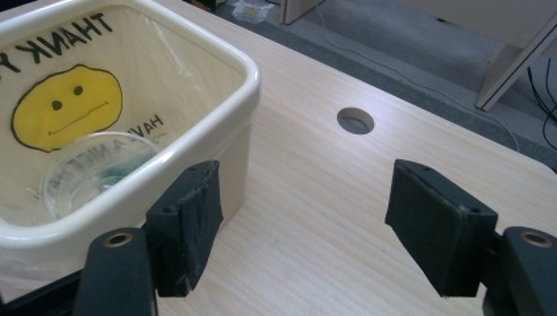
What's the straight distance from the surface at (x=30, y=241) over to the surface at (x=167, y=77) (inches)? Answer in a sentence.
The Euclidean distance from the surface at (x=30, y=241) to the surface at (x=167, y=77) measures 7.0 inches.
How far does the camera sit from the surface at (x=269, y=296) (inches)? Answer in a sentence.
By my estimate, the surface at (x=269, y=296) is 9.3 inches from the camera.
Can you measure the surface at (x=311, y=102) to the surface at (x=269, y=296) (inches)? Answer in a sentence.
From the surface at (x=311, y=102) to the surface at (x=269, y=296) it is 9.6 inches.
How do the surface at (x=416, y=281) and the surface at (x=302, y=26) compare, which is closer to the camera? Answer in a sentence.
Comparing the surface at (x=416, y=281) and the surface at (x=302, y=26), the smaller distance from the camera belongs to the surface at (x=416, y=281).
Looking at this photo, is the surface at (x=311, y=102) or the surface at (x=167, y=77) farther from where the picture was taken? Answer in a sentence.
Depth comparison of the surface at (x=311, y=102) and the surface at (x=167, y=77): the farther is the surface at (x=311, y=102).
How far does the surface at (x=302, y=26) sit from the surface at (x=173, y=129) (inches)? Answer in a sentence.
A straight line from the surface at (x=173, y=129) to the surface at (x=302, y=26) would be 63.7 inches long.
